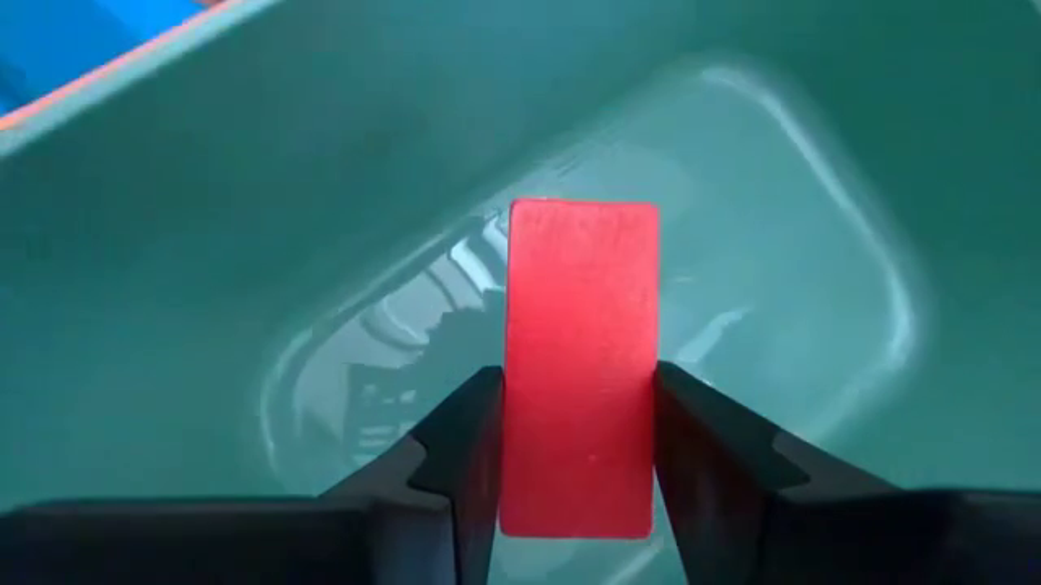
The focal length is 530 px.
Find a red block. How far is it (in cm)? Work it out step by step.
Position in the image: (583, 244)
Edge pixels: (575, 536), (585, 201)
Apparent span = √((585 − 575)² + (536 − 201)²) = 335 px
Actual span ≈ 5.7 cm
Depth = focal length × actual span ÷ apparent span = 530 × 5.7 ÷ 335 = 9.0 cm
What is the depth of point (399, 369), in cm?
18.6
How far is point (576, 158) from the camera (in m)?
0.198
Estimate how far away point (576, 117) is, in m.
0.186
